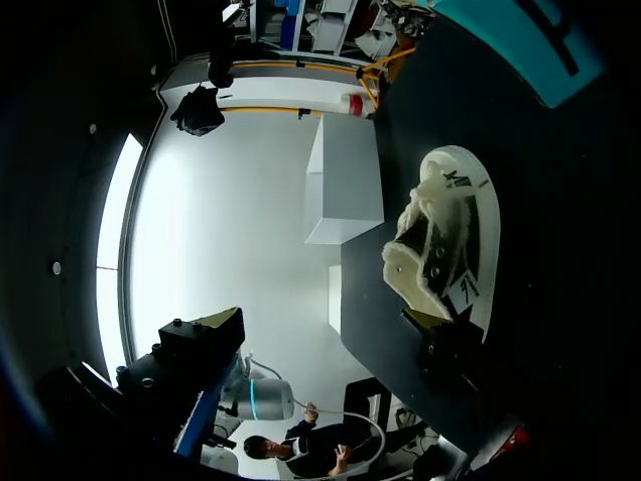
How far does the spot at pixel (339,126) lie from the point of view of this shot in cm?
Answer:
Approx. 48.1 centimetres
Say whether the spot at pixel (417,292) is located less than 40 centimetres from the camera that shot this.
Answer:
Yes
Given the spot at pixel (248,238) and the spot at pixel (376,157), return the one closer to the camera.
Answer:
The spot at pixel (376,157)
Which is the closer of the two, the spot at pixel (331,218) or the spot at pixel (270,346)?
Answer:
The spot at pixel (331,218)
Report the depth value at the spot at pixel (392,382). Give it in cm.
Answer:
Approx. 35.4 centimetres
